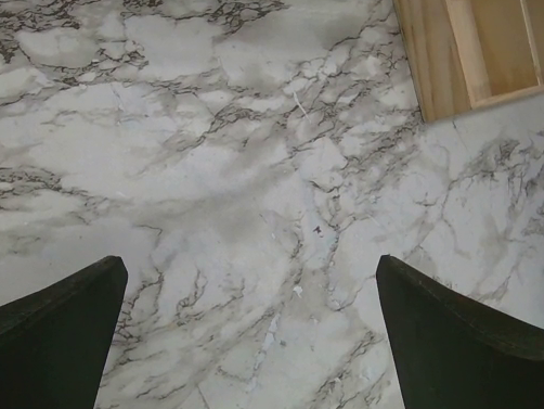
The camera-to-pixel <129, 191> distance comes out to 10 inches.
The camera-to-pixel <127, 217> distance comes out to 10 inches.
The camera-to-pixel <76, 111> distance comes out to 9 inches.
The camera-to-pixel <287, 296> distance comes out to 12 inches.
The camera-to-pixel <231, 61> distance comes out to 12 inches.
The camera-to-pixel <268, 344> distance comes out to 11 inches.
